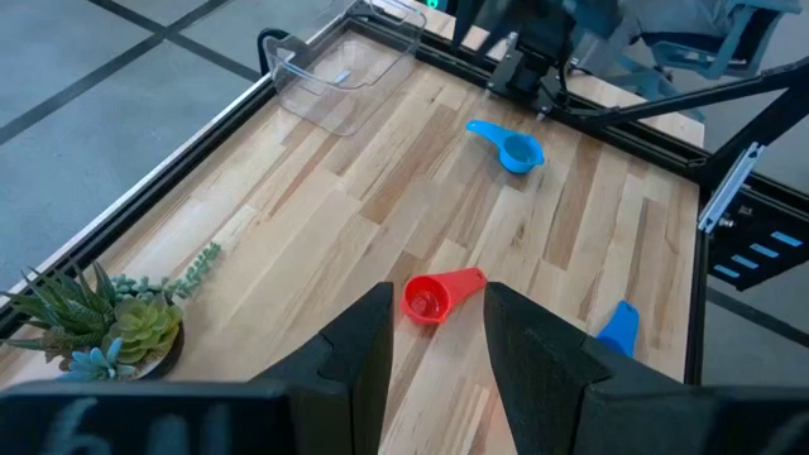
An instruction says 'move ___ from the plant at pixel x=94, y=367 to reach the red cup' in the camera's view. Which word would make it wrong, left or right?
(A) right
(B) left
(B) left
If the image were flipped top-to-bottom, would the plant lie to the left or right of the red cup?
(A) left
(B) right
(A) left
